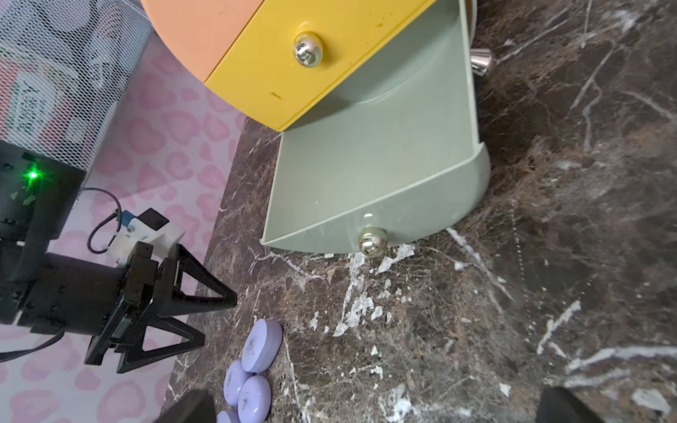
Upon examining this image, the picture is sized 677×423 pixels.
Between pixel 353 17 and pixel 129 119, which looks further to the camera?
pixel 129 119

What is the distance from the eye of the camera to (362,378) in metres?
0.293

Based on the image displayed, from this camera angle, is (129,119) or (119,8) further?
(129,119)

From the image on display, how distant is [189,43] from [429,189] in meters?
0.218

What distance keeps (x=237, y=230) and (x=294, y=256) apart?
22.1cm

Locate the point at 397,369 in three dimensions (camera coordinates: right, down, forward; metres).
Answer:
(0.049, 0.119, 0.269)

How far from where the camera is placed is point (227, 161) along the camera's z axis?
832mm

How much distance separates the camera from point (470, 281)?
0.796 feet

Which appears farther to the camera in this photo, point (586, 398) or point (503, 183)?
point (503, 183)

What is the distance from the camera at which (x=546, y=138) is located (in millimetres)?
232

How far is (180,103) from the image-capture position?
78.6cm

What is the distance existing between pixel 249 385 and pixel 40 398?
430 millimetres

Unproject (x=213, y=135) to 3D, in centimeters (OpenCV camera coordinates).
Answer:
(-28.5, -16.5, 82.0)

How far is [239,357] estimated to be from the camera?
0.474m

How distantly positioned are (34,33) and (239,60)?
1.697ft

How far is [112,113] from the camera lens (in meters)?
0.599

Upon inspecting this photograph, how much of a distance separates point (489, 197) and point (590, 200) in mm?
69

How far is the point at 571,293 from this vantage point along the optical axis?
0.619 feet

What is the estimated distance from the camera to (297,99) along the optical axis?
312 millimetres

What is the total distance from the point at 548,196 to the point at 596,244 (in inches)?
1.70

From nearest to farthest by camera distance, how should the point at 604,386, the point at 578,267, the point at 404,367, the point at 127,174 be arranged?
the point at 604,386 < the point at 578,267 < the point at 404,367 < the point at 127,174

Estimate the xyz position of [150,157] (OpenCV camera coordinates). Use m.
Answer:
(-0.380, -0.103, 0.733)

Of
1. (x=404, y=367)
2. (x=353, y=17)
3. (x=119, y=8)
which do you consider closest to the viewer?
(x=353, y=17)
